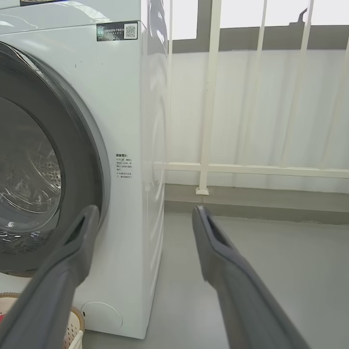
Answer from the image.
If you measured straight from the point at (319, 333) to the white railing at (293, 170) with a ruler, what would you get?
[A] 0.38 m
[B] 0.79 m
[B] 0.79 m

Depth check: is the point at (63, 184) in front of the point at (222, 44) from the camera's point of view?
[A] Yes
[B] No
[A] Yes

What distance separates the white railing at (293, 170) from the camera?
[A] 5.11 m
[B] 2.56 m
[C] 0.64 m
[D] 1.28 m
[D] 1.28 m

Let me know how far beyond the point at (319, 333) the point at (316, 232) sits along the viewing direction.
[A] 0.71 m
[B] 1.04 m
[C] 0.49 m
[C] 0.49 m

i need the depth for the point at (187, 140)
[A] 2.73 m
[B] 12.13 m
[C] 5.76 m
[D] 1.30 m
[D] 1.30 m

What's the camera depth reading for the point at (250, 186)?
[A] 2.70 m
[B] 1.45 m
[B] 1.45 m

